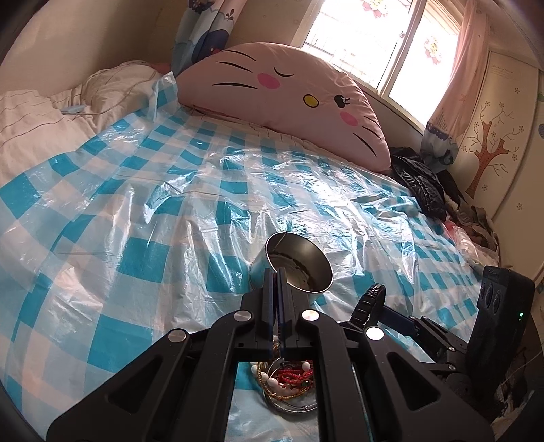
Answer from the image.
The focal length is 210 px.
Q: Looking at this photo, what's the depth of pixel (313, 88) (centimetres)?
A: 76.1 centimeters
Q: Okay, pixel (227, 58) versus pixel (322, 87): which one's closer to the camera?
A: pixel (227, 58)
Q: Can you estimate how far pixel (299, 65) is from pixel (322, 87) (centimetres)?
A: 14.4 centimeters
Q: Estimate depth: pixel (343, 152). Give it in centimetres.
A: 87.6 centimeters
